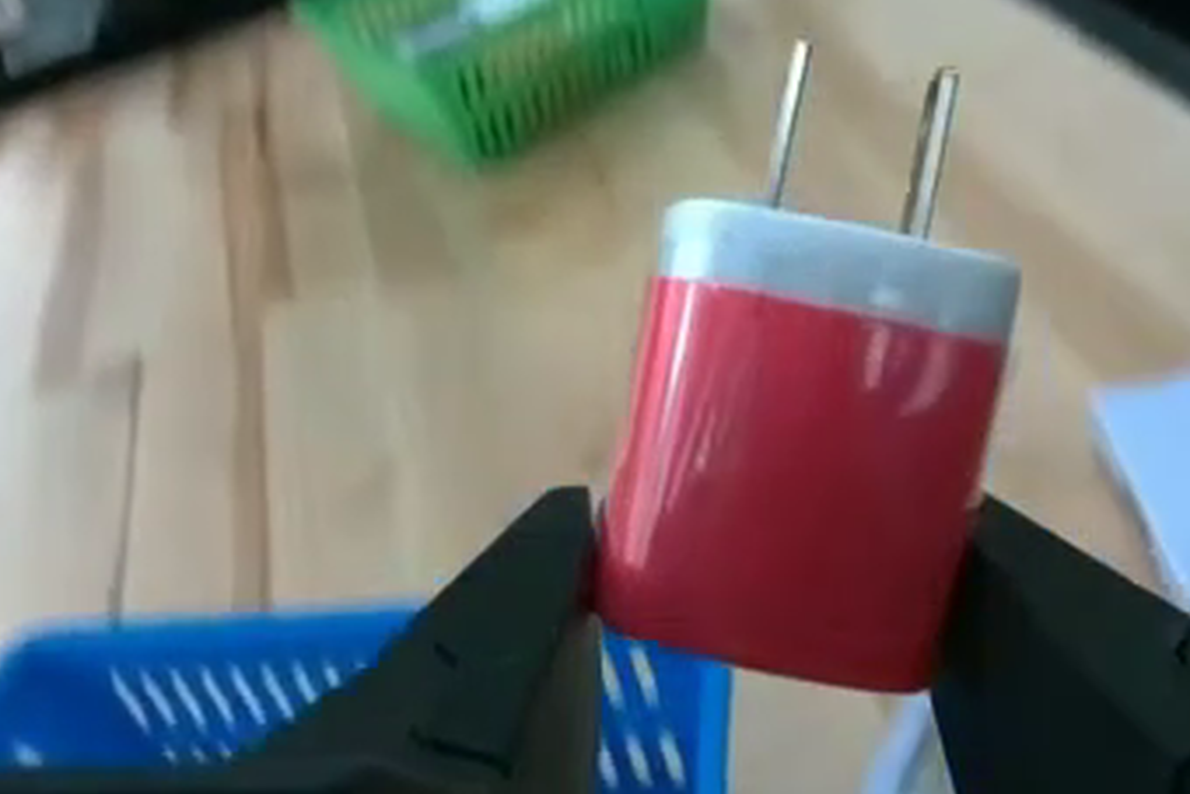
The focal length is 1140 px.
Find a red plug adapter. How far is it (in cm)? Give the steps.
Position in the image: (806, 438)
Opposite edges: (640, 327), (997, 400)
Apparent size = √((997 - 640)² + (400 - 327)²) = 364 px
True size ≈ 2.8 cm
Depth = focal length · true size / apparent size = 1140 · 2.8 / 364 = 8.8 cm
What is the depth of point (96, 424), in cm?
38.1
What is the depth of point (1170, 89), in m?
0.386
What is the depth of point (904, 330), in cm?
8.4
